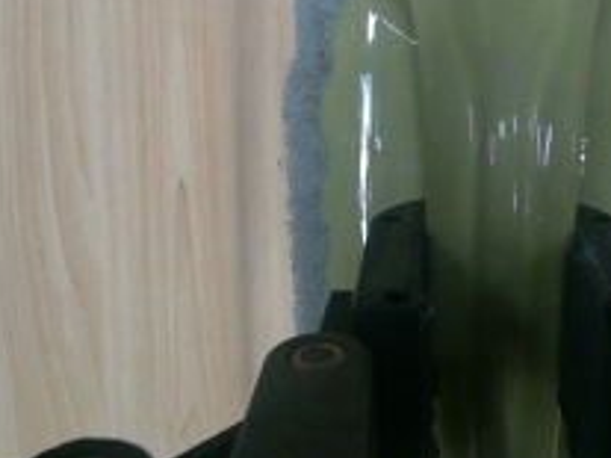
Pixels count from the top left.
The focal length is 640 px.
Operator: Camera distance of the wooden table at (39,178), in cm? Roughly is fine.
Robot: around 29 centimetres
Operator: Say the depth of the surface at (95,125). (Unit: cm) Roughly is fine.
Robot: around 27 centimetres
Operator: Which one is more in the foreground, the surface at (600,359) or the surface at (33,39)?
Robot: the surface at (600,359)
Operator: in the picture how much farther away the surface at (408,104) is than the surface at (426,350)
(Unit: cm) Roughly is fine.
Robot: around 2 centimetres
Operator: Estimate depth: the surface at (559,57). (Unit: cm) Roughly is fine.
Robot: around 9 centimetres
